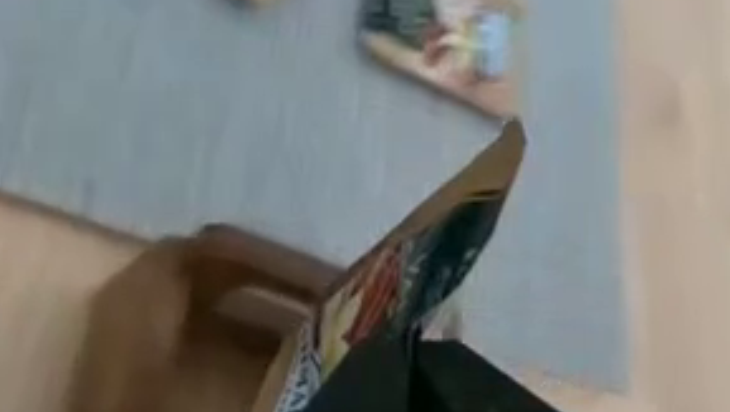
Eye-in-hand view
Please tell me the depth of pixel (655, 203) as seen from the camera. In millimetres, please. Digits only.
377
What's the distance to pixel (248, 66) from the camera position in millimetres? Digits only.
266
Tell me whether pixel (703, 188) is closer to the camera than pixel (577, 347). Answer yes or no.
no
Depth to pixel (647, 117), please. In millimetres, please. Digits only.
396
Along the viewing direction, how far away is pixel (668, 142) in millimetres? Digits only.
399
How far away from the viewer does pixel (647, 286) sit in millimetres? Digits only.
354
